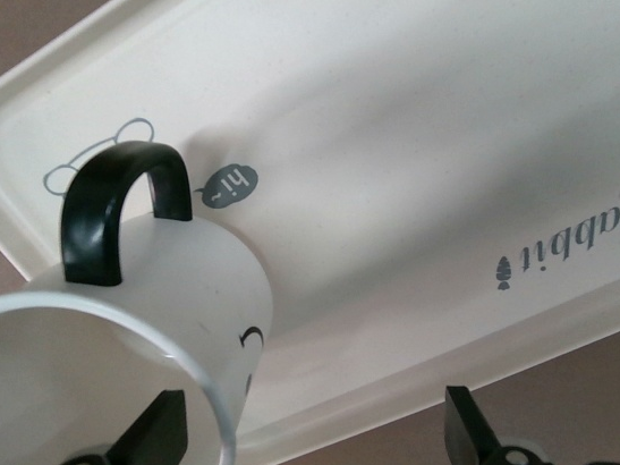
Would a small pan to the left move the cup @ (82, 346) closer to the edge of the picture?
a) no b) yes
a
If the photo were flipped vertically, which side would the black loop handle @ (99, 189) be on, left or right?
a) left b) right
a
Printing this photo line by line beginning at the top, would the black loop handle @ (99, 189) start printing earlier than the cup @ (82, 346)?
a) yes b) no
a
